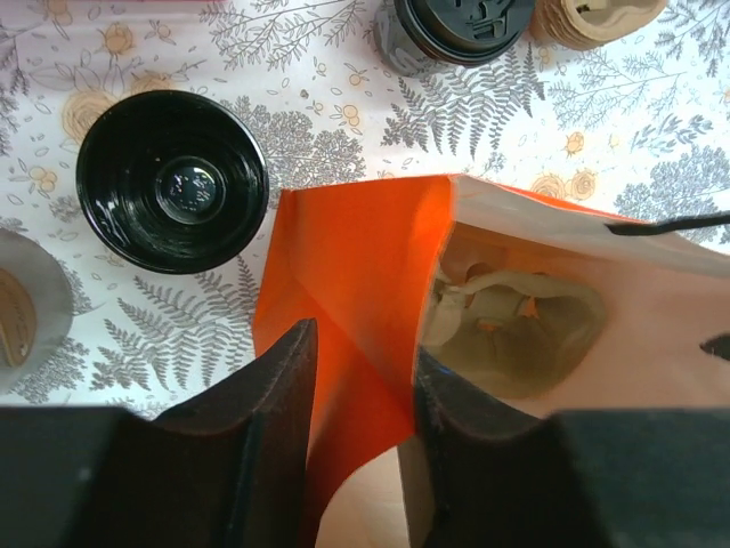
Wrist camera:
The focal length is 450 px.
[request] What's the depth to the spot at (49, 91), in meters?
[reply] 0.290 meters
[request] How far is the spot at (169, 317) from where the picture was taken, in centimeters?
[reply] 33.2 centimeters
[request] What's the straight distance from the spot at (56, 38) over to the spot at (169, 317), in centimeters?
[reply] 19.8 centimeters
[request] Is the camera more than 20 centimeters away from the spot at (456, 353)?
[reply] yep
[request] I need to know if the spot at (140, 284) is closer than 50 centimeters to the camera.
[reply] yep
